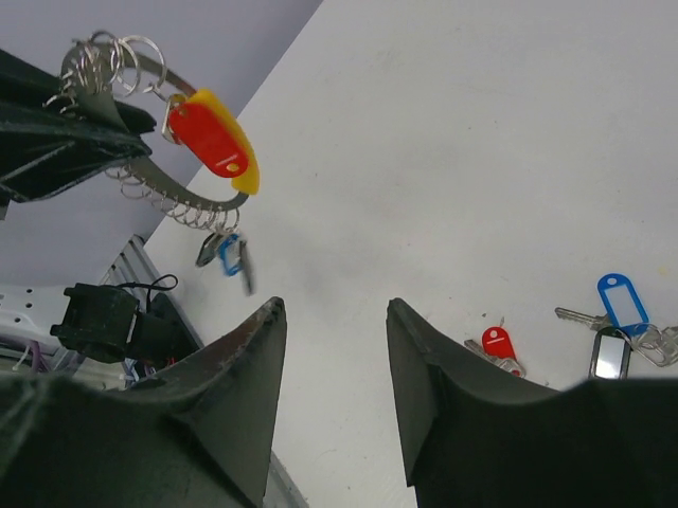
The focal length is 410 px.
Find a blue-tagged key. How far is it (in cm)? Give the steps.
Location: (627, 312)
Edges: (607, 274), (638, 335)
Size in the image = √((638 − 607)² + (335 − 274)²) = 68 px
Physical size ≈ 4.8 cm
Depth = focal length × physical size ÷ size in the image = 410 × 4.8 ÷ 68 = 28.9 cm
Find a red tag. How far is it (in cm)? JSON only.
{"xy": [194, 122], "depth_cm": 20.1}
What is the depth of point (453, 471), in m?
0.068
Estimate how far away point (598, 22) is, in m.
0.407
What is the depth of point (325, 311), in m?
0.453
